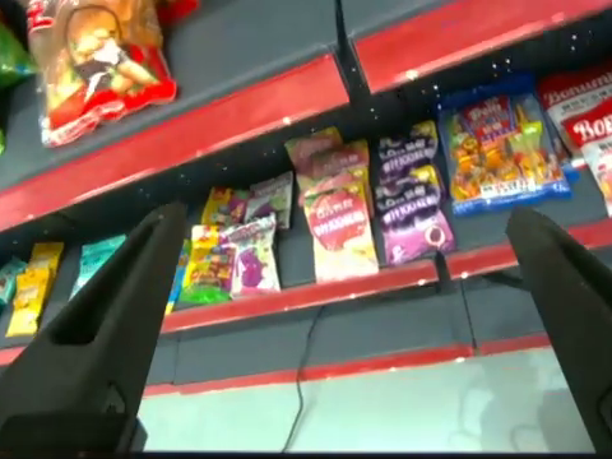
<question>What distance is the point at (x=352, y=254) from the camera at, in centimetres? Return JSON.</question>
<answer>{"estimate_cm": 70.4}</answer>
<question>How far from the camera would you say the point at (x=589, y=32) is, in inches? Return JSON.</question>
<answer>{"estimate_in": 25.4}</answer>
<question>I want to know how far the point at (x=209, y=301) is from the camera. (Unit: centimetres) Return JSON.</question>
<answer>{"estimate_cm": 79.7}</answer>
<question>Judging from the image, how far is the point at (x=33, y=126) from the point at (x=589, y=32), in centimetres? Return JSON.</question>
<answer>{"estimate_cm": 80.3}</answer>
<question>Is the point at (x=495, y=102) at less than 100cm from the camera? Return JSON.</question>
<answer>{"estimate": true}</answer>
